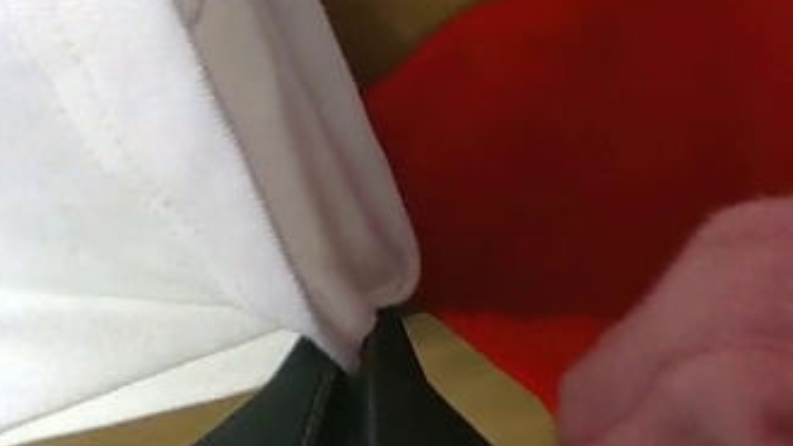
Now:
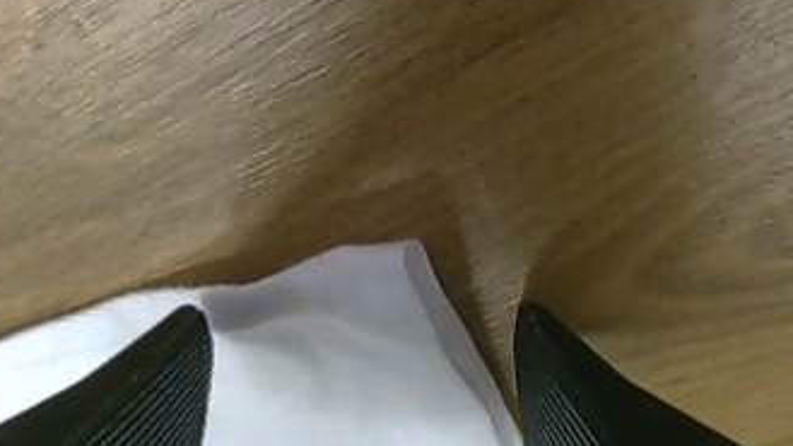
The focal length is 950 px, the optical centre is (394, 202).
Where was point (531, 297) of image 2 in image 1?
moved
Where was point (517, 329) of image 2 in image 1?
moved
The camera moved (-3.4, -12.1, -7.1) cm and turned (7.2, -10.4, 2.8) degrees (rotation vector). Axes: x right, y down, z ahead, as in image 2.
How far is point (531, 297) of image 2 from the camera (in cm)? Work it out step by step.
Same point in image 1: it moved, so can't triangulate
Depth by eye ~ 14.9 cm
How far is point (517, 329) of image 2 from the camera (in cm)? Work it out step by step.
Same point in image 1: it moved, so can't triangulate
Depth by eye ~ 14.7 cm
